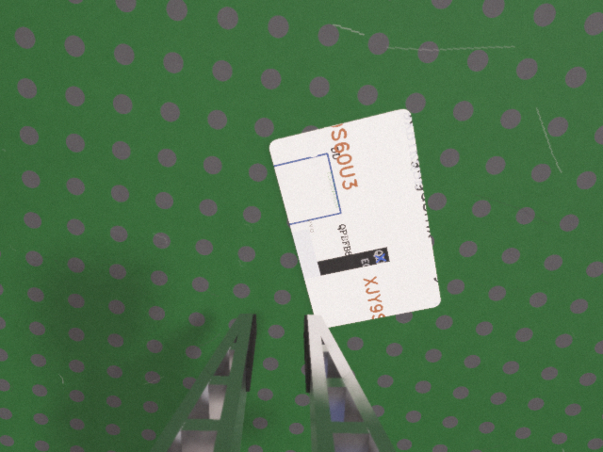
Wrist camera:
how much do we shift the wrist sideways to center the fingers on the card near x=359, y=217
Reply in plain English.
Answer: Taken left-right from the claw, the card near x=359, y=217 is located 1.2 inches to the right.
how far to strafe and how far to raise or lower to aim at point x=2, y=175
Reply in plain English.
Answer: Getting the TCP in line with point x=2, y=175 takes 4.4 inches to the left and 1.2 inches up.
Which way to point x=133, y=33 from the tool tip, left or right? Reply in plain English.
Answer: To reach point x=133, y=33, the hand has to go left.
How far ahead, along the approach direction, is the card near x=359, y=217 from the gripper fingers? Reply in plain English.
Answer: Depth-wise, along the approach, the card near x=359, y=217 lies in front of the fingers by 2.2 inches.
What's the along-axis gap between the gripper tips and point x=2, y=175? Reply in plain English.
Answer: The gripper's remaining advance to be level with point x=2, y=175 is 2.4 inches.
